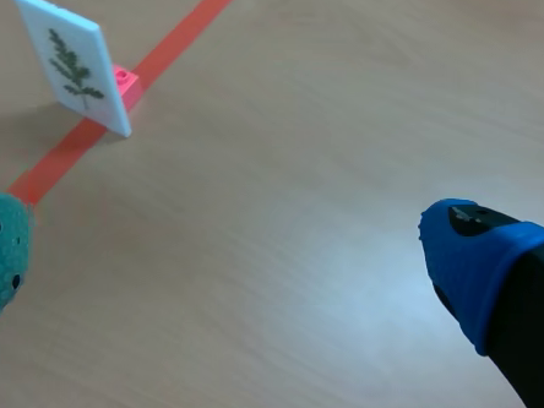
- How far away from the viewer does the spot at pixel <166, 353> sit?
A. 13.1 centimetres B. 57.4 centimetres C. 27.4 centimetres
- C
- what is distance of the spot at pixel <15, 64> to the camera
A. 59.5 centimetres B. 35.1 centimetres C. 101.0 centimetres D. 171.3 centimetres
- B
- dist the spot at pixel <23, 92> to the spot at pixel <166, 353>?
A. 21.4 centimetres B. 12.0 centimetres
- A
